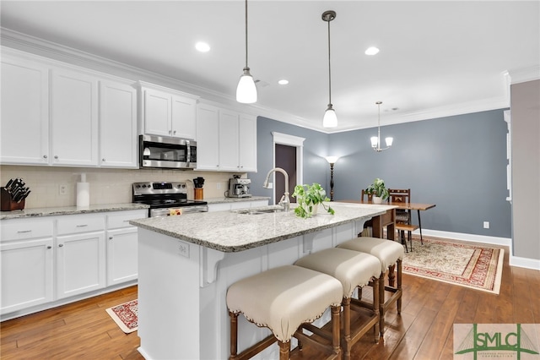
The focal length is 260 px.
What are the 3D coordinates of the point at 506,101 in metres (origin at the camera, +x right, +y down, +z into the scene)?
(4.02, -1.33, 4.49)

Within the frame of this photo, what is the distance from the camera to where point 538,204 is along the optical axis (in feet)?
11.1

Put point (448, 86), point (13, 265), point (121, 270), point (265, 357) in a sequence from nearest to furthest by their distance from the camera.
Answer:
point (265, 357) → point (13, 265) → point (121, 270) → point (448, 86)

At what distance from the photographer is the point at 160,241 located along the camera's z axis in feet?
5.18

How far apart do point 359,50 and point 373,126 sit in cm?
361

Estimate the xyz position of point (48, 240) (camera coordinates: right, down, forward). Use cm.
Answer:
(-197, 54, 236)

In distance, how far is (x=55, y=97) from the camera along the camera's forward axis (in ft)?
8.52

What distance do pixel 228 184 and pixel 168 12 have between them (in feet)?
9.17

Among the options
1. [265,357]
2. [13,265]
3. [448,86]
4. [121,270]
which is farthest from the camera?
[448,86]

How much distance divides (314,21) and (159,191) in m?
2.77

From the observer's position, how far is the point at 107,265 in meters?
2.70

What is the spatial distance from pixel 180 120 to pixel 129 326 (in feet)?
8.06

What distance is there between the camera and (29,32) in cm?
253

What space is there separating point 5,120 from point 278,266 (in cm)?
271

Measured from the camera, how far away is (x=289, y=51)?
2930 millimetres

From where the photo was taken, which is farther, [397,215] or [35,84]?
[397,215]

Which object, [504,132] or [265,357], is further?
[504,132]

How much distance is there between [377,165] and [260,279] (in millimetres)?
5409

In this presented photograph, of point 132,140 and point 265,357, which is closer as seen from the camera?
point 265,357

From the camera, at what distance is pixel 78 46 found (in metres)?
2.79

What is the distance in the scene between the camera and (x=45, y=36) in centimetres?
260

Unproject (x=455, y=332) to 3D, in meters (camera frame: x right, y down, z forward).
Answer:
(1.42, 1.17, 2.03)

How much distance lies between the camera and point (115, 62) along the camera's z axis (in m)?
3.14
